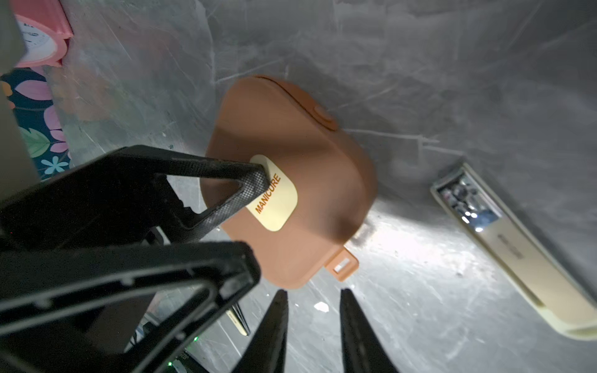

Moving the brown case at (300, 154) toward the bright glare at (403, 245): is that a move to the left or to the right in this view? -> Right.
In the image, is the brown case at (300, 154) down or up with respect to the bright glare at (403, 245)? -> Up.
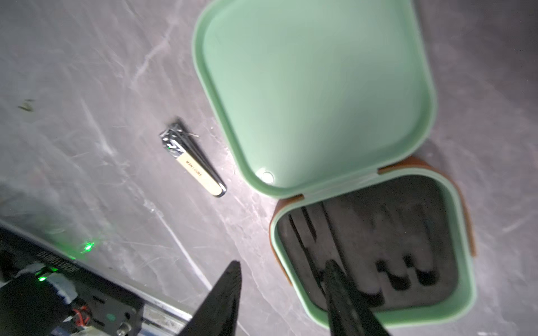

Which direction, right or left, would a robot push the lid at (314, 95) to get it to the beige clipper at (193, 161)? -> Left.
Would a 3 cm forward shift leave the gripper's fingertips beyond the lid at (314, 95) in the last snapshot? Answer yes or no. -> No.
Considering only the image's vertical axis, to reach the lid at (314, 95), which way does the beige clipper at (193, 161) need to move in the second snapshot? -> Up.
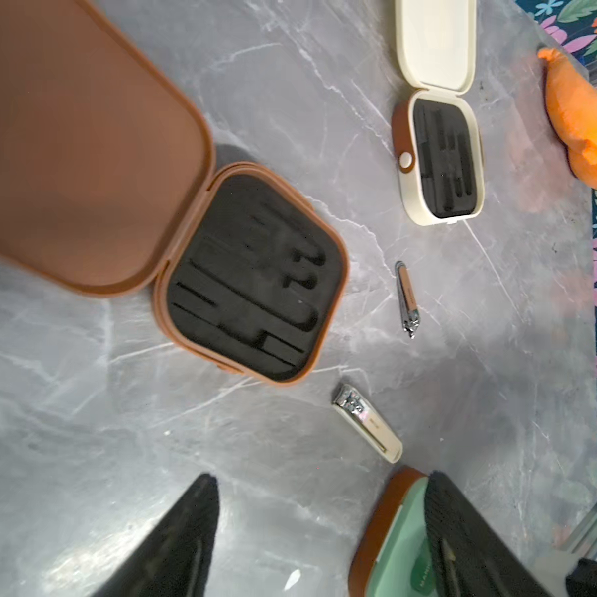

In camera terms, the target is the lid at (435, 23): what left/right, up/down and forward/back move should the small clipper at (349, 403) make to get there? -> 7.6 cm to the right / 29.2 cm up / 3.9 cm forward.
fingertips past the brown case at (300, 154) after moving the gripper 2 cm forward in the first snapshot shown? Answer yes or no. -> No.
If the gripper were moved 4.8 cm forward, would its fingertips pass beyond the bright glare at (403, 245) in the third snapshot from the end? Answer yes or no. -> Yes.
